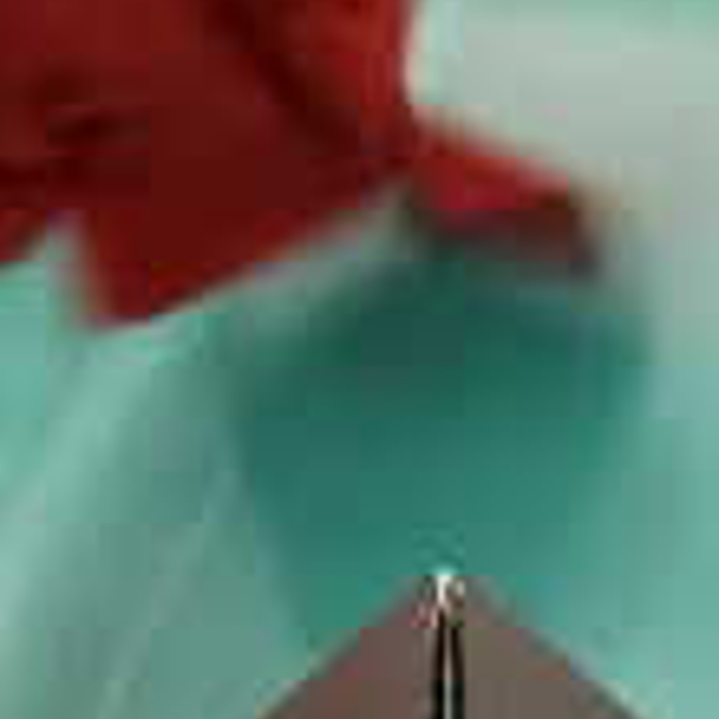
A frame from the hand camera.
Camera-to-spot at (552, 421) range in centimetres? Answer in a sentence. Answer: Looking through the camera, the spot at (552, 421) is about 59.1 cm away.
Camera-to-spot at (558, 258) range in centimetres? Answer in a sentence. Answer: Looking through the camera, the spot at (558, 258) is about 61.8 cm away.
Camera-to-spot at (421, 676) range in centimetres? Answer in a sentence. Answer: Looking through the camera, the spot at (421, 676) is about 13.7 cm away.
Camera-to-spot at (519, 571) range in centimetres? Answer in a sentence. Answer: Looking through the camera, the spot at (519, 571) is about 56.3 cm away.
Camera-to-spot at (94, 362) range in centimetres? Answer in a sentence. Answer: Looking through the camera, the spot at (94, 362) is about 71.9 cm away.
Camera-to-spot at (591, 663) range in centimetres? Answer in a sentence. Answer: Looking through the camera, the spot at (591, 663) is about 53.3 cm away.
